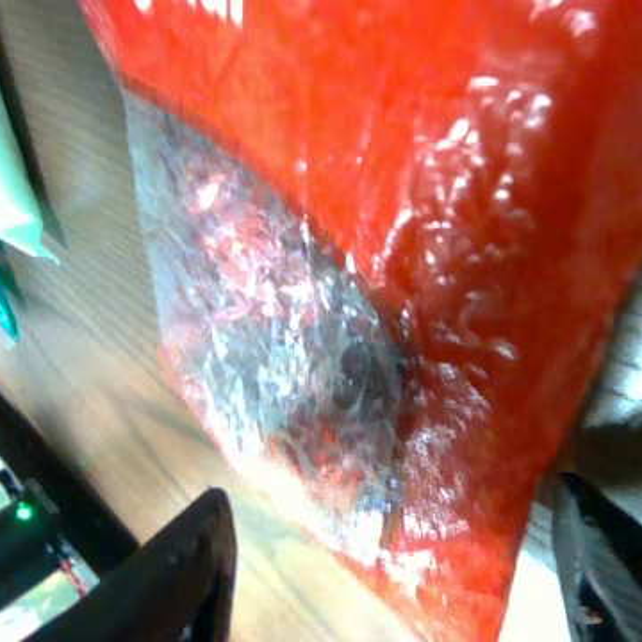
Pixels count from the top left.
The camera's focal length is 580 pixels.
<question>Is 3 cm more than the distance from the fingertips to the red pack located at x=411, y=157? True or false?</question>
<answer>false</answer>
